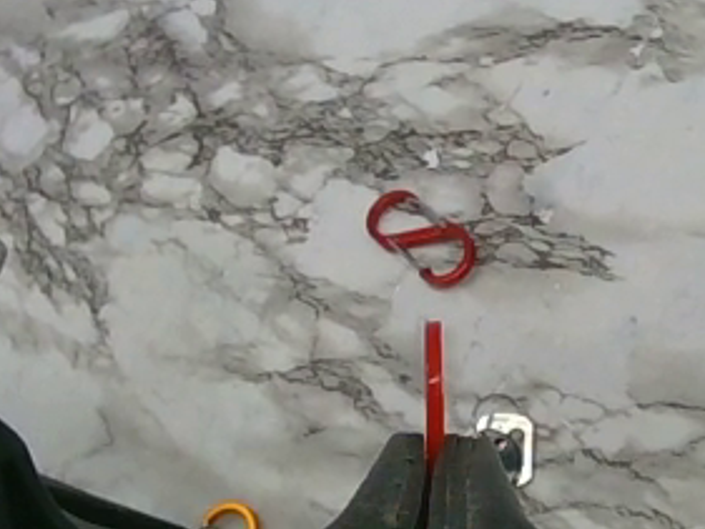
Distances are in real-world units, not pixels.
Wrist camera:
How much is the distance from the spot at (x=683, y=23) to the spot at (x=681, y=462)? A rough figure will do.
Going straight from the spot at (x=683, y=23) to the spot at (x=681, y=462) covers 17 cm.
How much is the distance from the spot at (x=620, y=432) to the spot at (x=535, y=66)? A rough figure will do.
Going straight from the spot at (x=620, y=432) to the spot at (x=535, y=66) covers 15 cm.
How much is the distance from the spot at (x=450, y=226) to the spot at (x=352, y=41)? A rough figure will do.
Going straight from the spot at (x=450, y=226) to the spot at (x=352, y=41) covers 12 cm.
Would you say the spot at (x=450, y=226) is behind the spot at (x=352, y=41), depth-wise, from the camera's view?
no
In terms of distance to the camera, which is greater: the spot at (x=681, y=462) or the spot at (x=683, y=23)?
Depth comparison of the spot at (x=681, y=462) and the spot at (x=683, y=23): the farther is the spot at (x=683, y=23).
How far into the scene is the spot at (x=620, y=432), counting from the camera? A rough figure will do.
The spot at (x=620, y=432) has a depth from the camera of 29 cm.
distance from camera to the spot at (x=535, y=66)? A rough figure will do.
From where the picture was taken, the spot at (x=535, y=66) is about 38 cm away.
